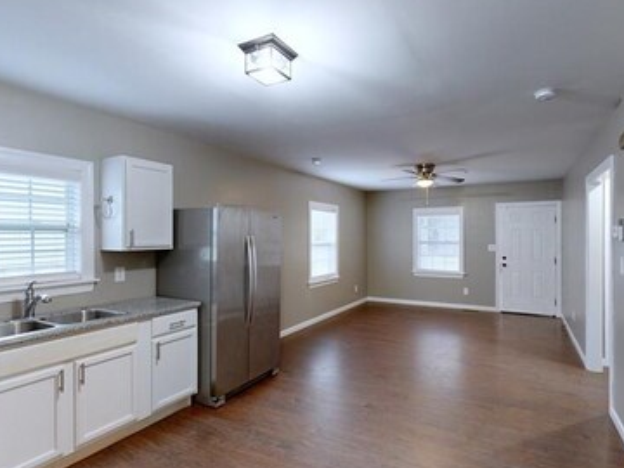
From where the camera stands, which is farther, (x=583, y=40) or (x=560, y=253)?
(x=560, y=253)

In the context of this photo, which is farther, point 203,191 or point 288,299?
point 288,299

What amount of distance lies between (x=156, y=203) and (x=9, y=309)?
124cm

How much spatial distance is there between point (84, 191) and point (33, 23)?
149cm

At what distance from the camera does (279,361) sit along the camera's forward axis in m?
4.37

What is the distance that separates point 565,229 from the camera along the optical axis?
573 centimetres

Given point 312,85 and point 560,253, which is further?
point 560,253

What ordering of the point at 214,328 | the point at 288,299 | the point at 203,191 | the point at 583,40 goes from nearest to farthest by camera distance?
the point at 583,40
the point at 214,328
the point at 203,191
the point at 288,299

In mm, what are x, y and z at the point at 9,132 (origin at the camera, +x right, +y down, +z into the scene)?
(-2032, -687, 2815)

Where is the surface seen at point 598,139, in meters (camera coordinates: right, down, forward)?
(2.72, -0.89, 3.48)

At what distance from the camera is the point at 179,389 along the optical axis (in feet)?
10.7

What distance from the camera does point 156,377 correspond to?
3.07 metres

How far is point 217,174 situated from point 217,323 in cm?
179

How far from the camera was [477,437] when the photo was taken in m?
2.72

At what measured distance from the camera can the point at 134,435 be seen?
2.95 metres

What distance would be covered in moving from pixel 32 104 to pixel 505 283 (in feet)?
22.9

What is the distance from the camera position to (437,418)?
3015 mm

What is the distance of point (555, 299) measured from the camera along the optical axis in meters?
6.35

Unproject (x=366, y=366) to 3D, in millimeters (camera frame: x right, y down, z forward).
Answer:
(628, 1469, 4277)

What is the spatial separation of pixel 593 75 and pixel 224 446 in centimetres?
343

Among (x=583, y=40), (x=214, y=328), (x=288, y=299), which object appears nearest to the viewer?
(x=583, y=40)

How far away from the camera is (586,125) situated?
332cm

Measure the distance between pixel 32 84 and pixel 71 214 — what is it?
95 centimetres
